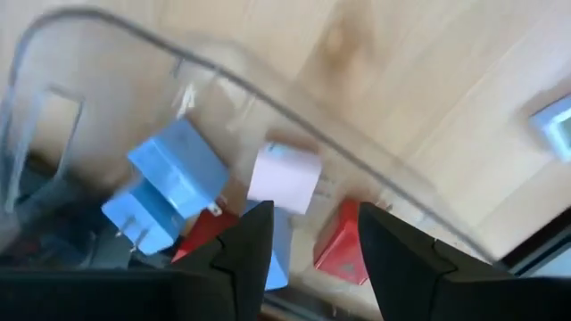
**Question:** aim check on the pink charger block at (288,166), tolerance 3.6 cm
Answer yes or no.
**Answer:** Yes

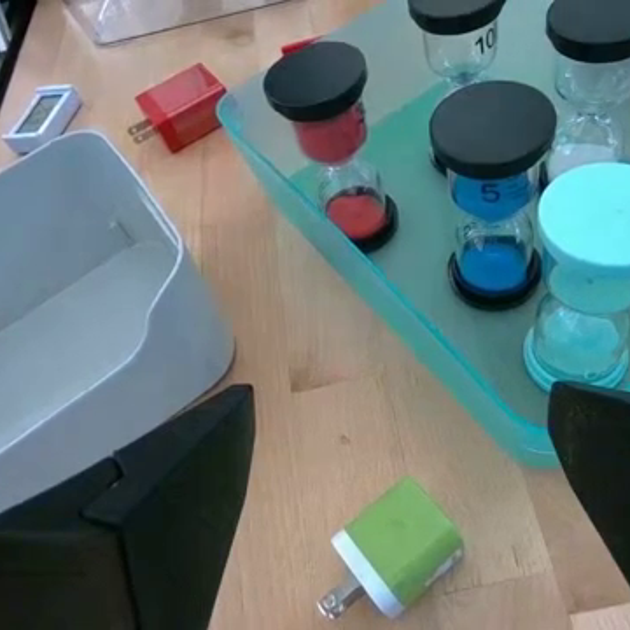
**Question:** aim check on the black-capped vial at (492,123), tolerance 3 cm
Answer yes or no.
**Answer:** No

